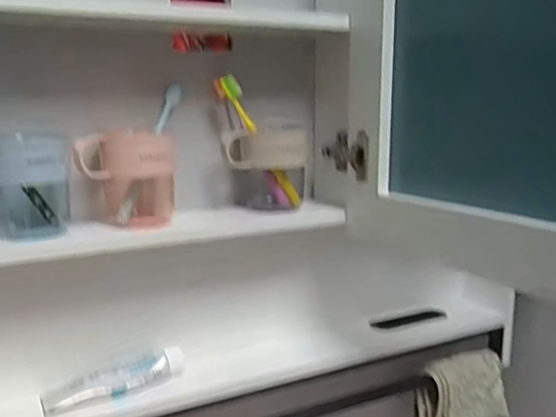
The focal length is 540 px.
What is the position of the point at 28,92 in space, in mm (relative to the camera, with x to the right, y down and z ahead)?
(-293, -136, 614)

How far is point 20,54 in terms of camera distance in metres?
0.600

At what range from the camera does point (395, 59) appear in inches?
24.25

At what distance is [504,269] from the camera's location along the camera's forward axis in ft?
1.828

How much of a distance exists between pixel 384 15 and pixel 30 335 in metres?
0.530

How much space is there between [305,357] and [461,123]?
1.204ft

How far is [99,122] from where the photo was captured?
2.087 feet

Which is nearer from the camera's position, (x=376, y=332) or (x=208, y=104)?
(x=208, y=104)

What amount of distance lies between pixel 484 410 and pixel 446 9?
57.0 centimetres

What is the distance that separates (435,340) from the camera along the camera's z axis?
0.826 metres

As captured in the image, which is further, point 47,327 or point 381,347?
point 381,347

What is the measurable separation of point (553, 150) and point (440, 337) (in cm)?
38.8

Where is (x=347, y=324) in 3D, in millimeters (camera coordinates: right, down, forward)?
(103, 175, 824)

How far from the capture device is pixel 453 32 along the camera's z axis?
2.220ft

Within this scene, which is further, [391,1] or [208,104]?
[208,104]

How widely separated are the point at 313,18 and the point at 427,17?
15.4 cm

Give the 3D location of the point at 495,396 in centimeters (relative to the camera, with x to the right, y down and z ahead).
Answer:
(32.0, 27.8, 82.7)

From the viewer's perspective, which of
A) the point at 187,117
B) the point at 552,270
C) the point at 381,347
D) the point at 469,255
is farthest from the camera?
the point at 381,347

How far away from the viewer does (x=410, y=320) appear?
83.1 centimetres

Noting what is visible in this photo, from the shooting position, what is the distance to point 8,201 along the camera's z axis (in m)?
0.536

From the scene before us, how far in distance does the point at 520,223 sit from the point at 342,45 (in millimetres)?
303

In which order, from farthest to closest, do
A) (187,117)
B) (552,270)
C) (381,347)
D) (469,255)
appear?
1. (381,347)
2. (187,117)
3. (469,255)
4. (552,270)

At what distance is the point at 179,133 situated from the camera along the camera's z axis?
0.666m
